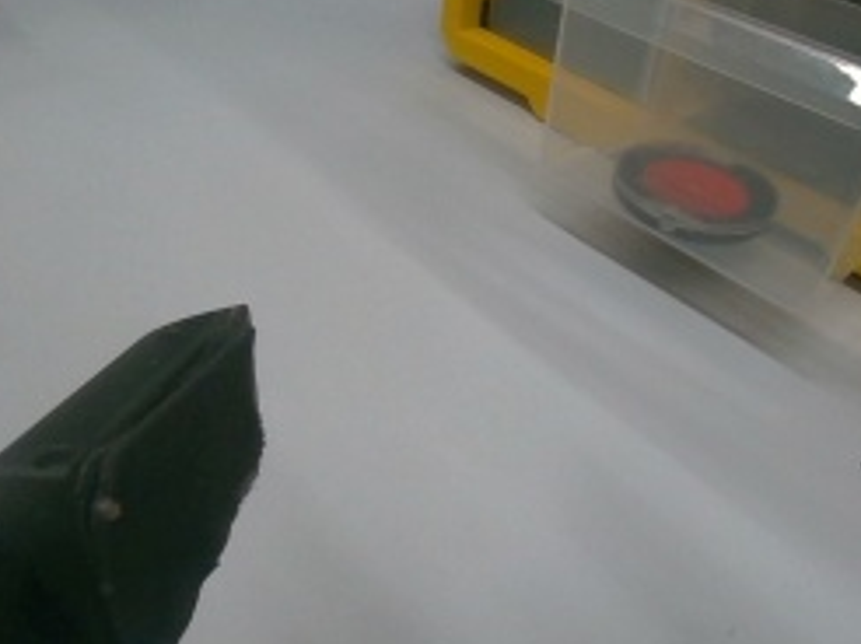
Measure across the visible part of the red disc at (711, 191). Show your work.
True size ~ 3.8 cm
Opposite edges: (645, 170), (751, 205)
Size in pixels = sqrt((751 - 645)**2 + (205 - 170)**2) = 112 px
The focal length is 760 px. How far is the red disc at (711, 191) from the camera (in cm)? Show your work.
Depth = focal length * true size / size in pixels = 760 * 3.8 / 112 = 25.8 cm
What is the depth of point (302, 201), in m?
0.299
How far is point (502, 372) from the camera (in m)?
0.237
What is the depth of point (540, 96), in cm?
37.6
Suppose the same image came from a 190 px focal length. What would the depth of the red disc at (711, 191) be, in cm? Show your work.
Depth = focal length * true size / size in pixels = 190 * 3.8 / 112 = 6.4 cm
